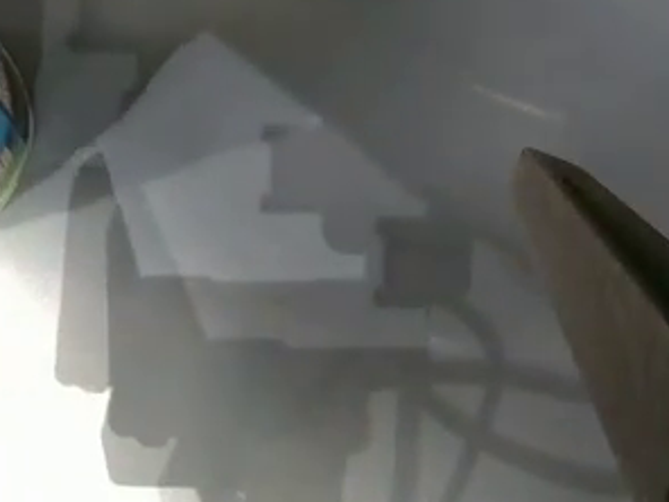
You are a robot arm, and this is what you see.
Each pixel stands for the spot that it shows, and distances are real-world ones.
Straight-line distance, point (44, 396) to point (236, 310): 6 cm.
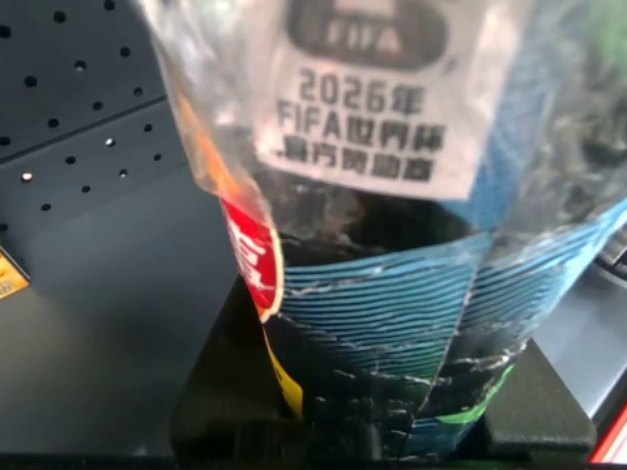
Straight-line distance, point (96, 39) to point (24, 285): 13 cm.
